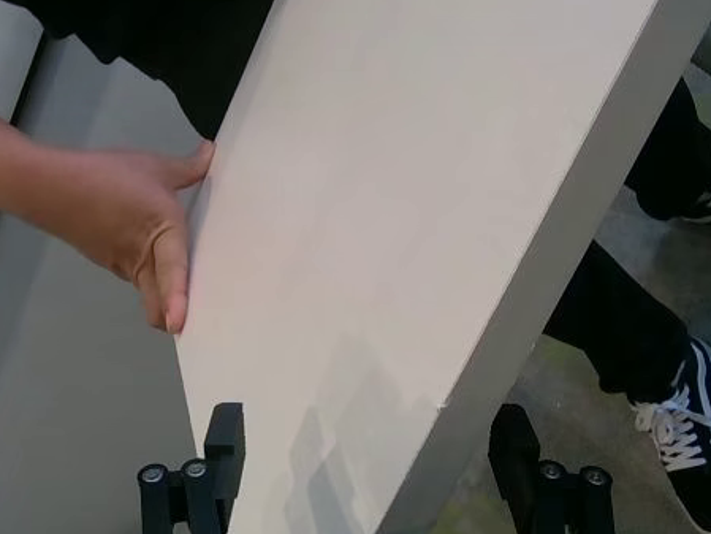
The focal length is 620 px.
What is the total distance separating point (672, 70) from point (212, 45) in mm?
516

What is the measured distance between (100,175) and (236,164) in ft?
0.318

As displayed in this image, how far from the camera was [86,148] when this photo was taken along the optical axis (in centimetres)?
118.9

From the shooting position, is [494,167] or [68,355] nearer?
[494,167]

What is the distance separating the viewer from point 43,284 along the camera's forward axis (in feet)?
4.027

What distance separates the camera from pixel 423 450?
0.150m

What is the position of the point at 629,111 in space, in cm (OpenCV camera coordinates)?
(5.7, -3.3, 13.2)

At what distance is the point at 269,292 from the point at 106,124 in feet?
3.490

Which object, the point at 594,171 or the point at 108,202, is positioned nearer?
the point at 594,171

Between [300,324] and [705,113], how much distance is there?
1.058 m

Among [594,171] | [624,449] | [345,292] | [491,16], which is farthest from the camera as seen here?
[624,449]

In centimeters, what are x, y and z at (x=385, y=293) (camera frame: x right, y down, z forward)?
(0.9, 0.8, 18.5)

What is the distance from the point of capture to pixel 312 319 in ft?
0.734

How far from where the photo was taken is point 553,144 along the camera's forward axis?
0.458 feet

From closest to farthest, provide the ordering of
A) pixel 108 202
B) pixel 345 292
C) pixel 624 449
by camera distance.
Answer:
pixel 345 292 → pixel 108 202 → pixel 624 449

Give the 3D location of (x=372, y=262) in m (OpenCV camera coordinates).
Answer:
(0.005, -0.001, 0.197)

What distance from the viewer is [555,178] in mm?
136

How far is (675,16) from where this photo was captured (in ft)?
0.418

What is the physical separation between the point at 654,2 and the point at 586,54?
0.054 feet

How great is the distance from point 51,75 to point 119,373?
2.066 feet

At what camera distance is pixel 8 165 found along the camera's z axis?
15.69 inches

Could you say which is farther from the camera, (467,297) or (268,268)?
(268,268)

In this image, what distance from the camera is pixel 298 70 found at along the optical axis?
33.7 cm
